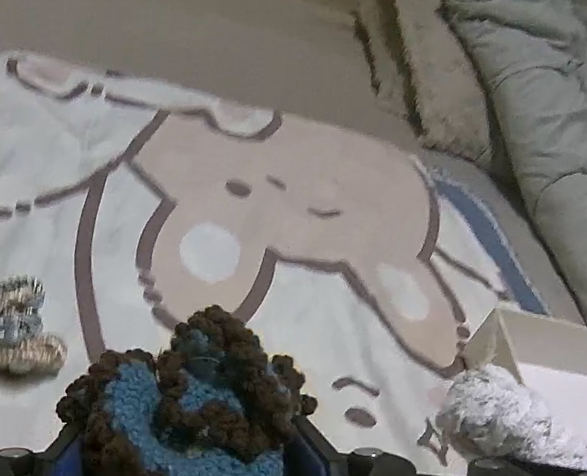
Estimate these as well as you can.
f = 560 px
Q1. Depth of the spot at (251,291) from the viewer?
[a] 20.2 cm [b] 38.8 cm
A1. [b]

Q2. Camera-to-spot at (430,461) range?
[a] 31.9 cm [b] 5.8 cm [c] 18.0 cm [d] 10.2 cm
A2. [a]

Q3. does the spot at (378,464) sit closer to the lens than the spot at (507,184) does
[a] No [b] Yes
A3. [b]

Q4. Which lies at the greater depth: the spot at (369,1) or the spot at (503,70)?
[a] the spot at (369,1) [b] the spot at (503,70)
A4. [a]

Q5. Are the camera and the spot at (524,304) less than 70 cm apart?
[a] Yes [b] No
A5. [a]

